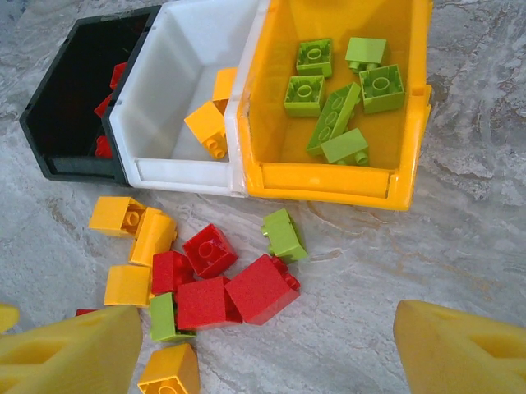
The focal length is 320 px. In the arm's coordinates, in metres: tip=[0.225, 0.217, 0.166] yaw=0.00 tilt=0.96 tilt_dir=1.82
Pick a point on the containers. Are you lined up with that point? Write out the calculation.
Containers: pixel (320, 179)
Spot straight below the gripper: (341, 342)
Error right in the picture ~ 0.004 m
Error up in the picture ~ 0.105 m
Picture right, in the arm's axes = (cos(yaw), sin(yaw)) = (cos(0.00), sin(0.00)) = (1.000, 0.000)
Picture up, in the arm's axes = (-sin(yaw), cos(yaw)) = (0.000, 1.000)
Move = error right * picture right + error up * picture up = 0.004 * (1.000, 0.000) + 0.105 * (0.000, 1.000) = (0.004, 0.105) m
Goal = tip + move = (0.225, 0.217) + (0.004, 0.105) = (0.229, 0.322) m
Distance to move = sqrt(0.004**2 + 0.105**2) = 0.105 m
Lined up (within 0.02 m)? 0.105 >= 0.02, so no
